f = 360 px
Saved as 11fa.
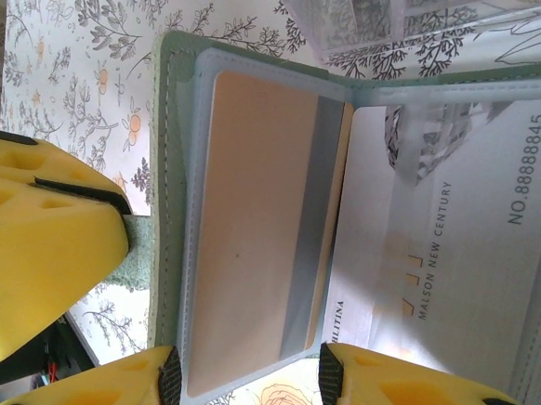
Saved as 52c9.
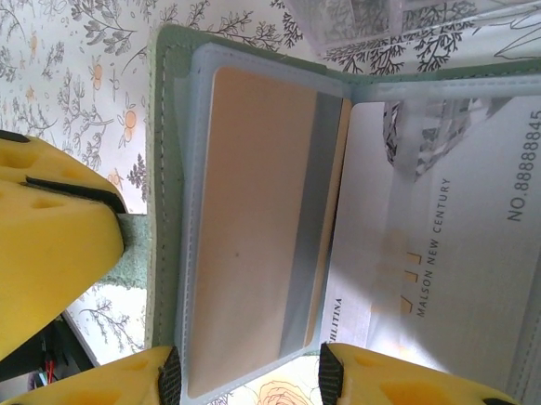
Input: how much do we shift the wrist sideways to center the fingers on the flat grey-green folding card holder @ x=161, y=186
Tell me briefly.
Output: Roughly 2.0 cm left.
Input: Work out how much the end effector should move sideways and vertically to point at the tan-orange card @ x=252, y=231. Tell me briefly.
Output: The offset is 0.1 cm right and 2.7 cm up.
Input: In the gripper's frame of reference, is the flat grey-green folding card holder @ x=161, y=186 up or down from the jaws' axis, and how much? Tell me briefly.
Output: It's 4.5 cm up.
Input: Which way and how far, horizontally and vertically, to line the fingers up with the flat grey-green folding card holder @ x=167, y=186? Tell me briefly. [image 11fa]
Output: Shift 1.9 cm left and 4.5 cm up.
